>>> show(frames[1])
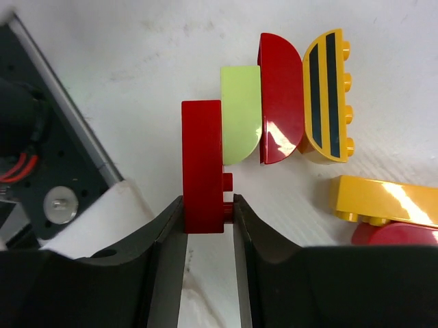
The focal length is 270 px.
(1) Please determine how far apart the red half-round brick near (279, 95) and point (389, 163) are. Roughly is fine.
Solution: 90 mm
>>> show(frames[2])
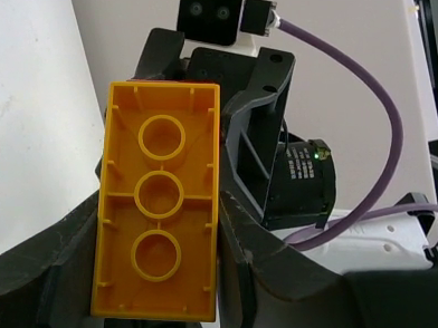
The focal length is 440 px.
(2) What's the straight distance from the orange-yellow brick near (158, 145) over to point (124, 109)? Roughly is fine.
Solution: 16 mm
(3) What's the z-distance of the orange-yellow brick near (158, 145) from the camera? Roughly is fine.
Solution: 133 mm
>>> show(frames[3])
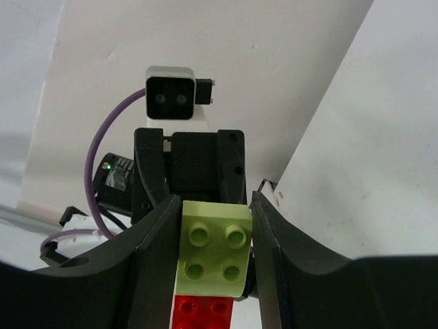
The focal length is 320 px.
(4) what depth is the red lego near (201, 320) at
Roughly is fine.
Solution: 161 mm
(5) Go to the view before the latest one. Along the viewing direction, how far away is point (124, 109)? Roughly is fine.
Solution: 134 mm
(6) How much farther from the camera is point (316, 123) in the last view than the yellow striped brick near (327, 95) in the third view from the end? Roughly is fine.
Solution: 501 mm
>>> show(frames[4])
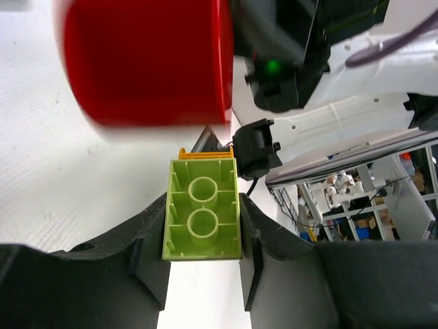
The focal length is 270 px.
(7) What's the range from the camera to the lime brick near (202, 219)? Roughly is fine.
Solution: 120 mm
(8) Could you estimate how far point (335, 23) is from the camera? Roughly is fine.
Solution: 215 mm
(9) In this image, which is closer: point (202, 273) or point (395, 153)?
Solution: point (202, 273)
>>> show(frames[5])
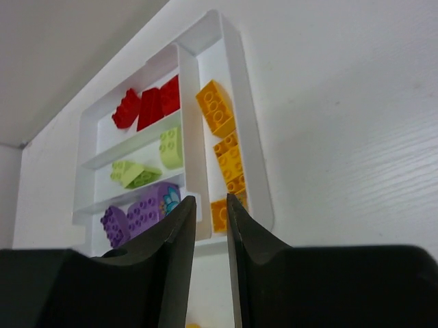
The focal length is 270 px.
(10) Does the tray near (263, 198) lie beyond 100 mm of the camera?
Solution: yes
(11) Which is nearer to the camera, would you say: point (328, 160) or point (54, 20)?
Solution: point (328, 160)
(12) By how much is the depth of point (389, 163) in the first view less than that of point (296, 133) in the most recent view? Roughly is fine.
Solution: 104 mm
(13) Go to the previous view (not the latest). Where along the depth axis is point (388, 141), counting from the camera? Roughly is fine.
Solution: 717 mm
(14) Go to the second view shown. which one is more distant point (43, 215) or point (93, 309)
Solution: point (43, 215)
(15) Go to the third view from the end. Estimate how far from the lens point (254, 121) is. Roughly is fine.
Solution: 728 mm
